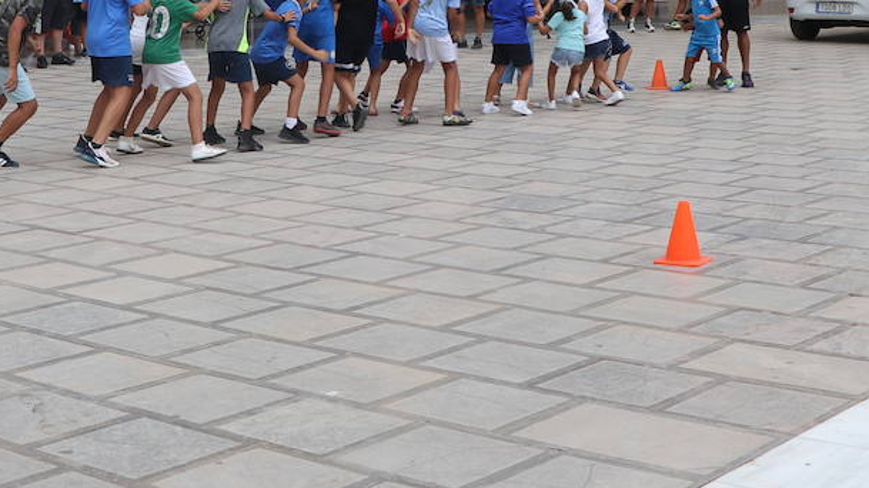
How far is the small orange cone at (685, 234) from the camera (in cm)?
778.9
